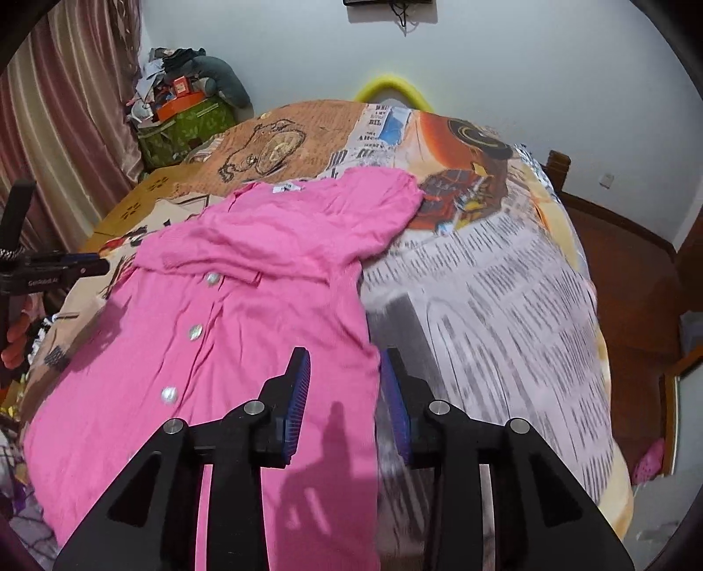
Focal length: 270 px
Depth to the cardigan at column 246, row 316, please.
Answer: About 21.9 cm.
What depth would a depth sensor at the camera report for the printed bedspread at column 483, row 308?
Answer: Roughly 18.3 cm.
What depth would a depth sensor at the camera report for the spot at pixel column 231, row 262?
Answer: Somewhere near 24.2 cm.
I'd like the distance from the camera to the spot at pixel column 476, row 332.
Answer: 16.9 cm.
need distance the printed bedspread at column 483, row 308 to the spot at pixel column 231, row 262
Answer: Around 22.2 cm, point to point.
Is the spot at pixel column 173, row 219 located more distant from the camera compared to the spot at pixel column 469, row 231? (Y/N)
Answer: Y.
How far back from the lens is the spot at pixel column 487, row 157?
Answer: I'd estimate 41.6 cm.
